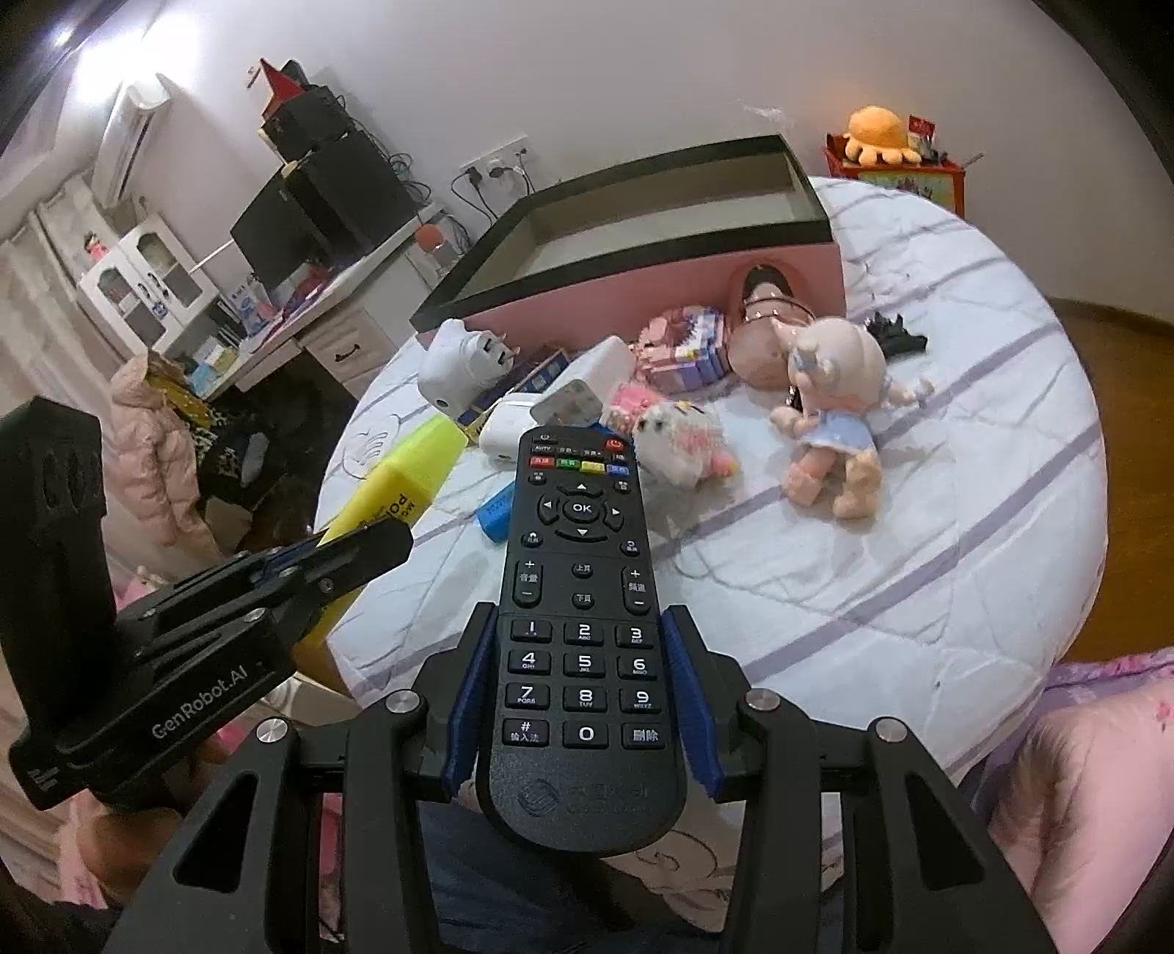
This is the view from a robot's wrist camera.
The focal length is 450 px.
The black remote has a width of 1.6 inches.
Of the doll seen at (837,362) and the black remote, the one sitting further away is the doll.
